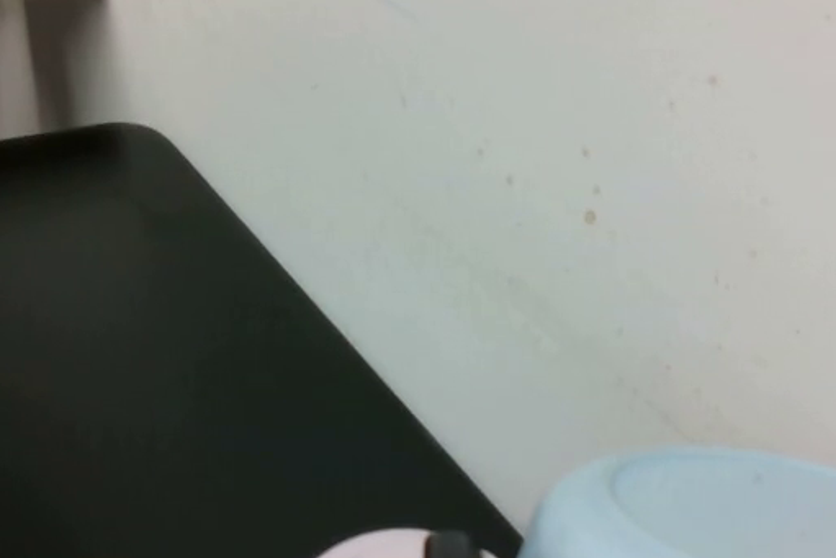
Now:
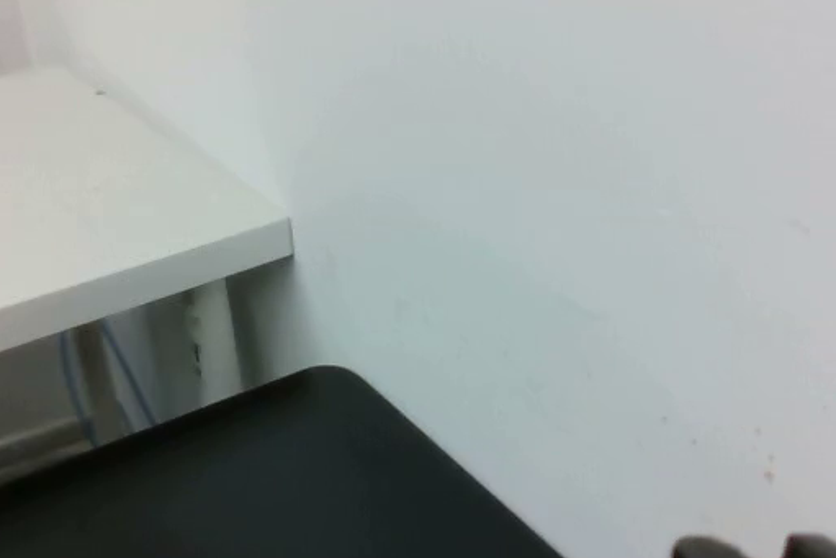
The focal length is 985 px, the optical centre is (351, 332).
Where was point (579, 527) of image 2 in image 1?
[375, 310]
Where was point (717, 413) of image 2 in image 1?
[541, 136]
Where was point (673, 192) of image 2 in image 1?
out of view
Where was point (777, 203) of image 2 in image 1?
out of view
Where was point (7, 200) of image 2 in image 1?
out of view
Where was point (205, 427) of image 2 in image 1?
out of view
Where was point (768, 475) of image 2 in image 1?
[589, 216]
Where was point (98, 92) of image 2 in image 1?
out of view
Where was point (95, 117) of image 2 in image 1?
out of view
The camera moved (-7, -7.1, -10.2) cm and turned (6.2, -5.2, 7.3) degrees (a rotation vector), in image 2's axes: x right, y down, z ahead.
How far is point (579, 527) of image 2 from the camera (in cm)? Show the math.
Same point in image 1: (375, 310)
Lens distortion: small
Corrected for the turn = (375, 310) rotated by (-6.2, 5.2, -7.3) degrees = (469, 408)
Parallax in y = 408 − 527 = -119 px
Pixels from centre = 408 − 332 = 76 px
Depth = (focal length × move down − pixels from centre × move ahead) ÷ parallax = (985 × (-7.1) − 76 × (-10.2)) ÷ (-119) = (-6993.5 − (-775.2)) ÷ (-119) = -6218.3 ÷ (-119) = 52.3 cm
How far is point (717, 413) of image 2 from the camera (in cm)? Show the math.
Same point in image 1: (541, 136)
Lens distortion: small
Corrected for the turn = (541, 136) rotated by (-6.2, 5.2, -7.3) degrees = (611, 214)
Parallax in y = 214 − 413 = -199 px
Pixels from centre = 214 − 332 = -118 px
Depth = (focal length × move down − pixels from centre × move ahead) ÷ parallax = (985 × (-7.1) − (-118) × (-10.2)) ÷ (-199) = (-6993.5 − 1203.6) ÷ (-199) = -8197.1 ÷ (-199) = 41.2 cm
